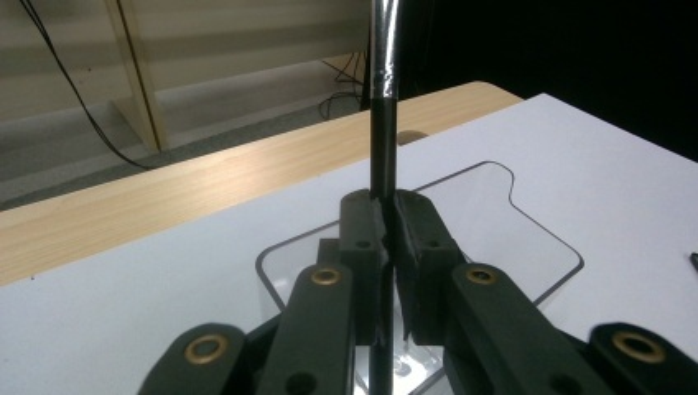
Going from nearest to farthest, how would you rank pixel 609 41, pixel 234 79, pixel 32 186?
pixel 609 41 < pixel 32 186 < pixel 234 79

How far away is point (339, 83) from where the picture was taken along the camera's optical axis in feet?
6.587

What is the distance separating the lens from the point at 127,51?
110.2cm

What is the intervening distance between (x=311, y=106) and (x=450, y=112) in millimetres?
1465

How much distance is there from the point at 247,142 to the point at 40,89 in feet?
2.282

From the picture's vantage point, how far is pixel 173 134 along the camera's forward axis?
57.12 inches

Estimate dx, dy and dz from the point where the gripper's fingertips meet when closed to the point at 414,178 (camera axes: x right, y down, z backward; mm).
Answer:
(49, -25, -213)

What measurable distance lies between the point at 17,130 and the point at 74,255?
1.393 m

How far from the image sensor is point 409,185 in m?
0.317

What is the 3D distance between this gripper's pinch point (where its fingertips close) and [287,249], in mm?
32

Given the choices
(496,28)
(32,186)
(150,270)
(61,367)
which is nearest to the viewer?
(61,367)

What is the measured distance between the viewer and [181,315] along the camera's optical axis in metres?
0.200

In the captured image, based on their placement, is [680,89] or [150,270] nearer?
[150,270]

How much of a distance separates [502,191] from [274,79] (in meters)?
1.781

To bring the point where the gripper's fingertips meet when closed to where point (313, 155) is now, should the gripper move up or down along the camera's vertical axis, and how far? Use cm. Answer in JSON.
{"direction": "up", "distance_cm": 5.1}

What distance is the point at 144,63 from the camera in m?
1.157

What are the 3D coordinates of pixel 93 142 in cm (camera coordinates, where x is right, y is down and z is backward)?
(-94.6, -20.3, -130.5)

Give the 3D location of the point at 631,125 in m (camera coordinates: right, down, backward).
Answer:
(0.680, -0.173, -0.856)

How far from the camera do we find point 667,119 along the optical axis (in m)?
0.794

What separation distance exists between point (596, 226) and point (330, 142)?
26.3 cm

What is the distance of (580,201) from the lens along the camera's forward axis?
33.0cm

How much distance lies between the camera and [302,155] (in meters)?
0.367

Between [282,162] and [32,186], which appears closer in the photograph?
[282,162]

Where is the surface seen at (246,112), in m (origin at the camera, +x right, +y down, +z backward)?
(-0.482, -0.394, -1.658)

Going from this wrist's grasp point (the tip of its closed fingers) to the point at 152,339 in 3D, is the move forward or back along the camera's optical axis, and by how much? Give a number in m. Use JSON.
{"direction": "forward", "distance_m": 0.075}

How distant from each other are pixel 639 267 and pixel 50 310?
0.396m

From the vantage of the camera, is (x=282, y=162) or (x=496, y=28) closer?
(x=282, y=162)
